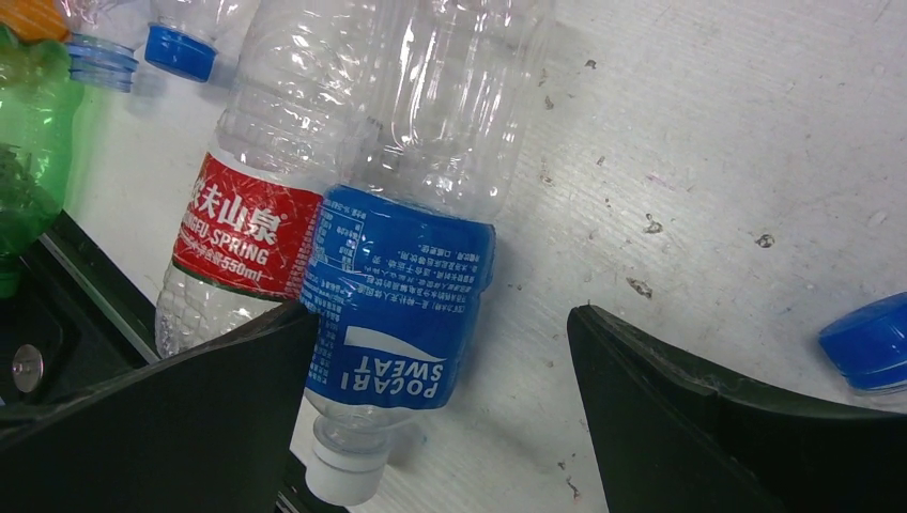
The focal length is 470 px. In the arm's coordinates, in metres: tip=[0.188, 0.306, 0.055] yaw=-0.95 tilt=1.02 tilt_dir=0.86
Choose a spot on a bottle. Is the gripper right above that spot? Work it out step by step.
Bottle: pixel (398, 277)
Where the gripper would land: (440, 312)
Gap right in the picture ≈ -0.009 m
Gap up in the picture ≈ 0.011 m
Picture right, in the arm's axes = (cos(yaw), sin(yaw)) = (cos(-0.95), sin(-0.95)) = (0.582, -0.813)
Picture up, in the arm's axes = (-sin(yaw), cos(yaw)) = (0.813, 0.582)
Move = gap right × picture right + gap up × picture up = -0.009 × (0.582, -0.813) + 0.011 × (0.813, 0.582) = (0.004, 0.014) m
Goal = tip + move = (0.188, 0.306) + (0.004, 0.014) = (0.192, 0.320) m
Distance to move = √(0.004² + 0.014²) = 0.015 m
Lined up (within 0.02 m)? 0.015 < 0.02, so yes
